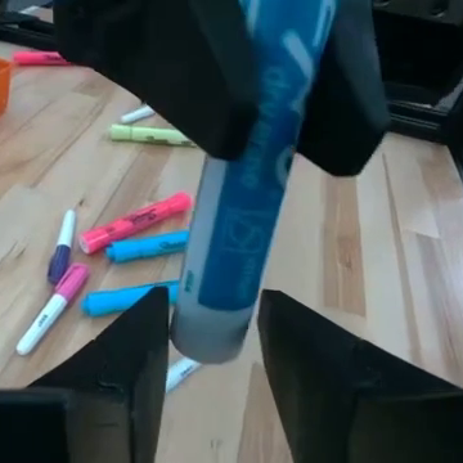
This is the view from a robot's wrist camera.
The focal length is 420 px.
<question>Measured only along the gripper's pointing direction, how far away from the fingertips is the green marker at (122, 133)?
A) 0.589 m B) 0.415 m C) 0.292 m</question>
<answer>B) 0.415 m</answer>
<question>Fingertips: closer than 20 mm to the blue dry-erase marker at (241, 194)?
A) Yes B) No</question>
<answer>B) No</answer>
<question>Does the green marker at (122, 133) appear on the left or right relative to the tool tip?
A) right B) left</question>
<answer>B) left</answer>
